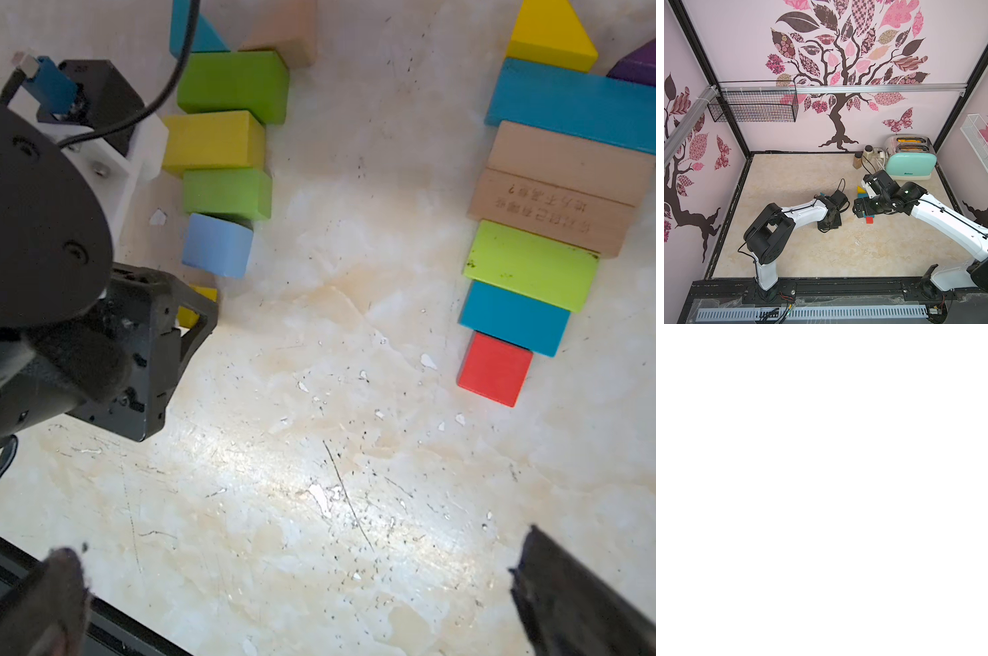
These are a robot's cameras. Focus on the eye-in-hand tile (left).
Prompt: left/right distance from the fingertips to the red cube at [495, 369]
a) left by 102 millimeters
b) right by 102 millimeters
Response: b

Prompt: Estimate depth: the red cube at [495, 369].
a) 377 millimeters
b) 590 millimeters
c) 241 millimeters
Response: c

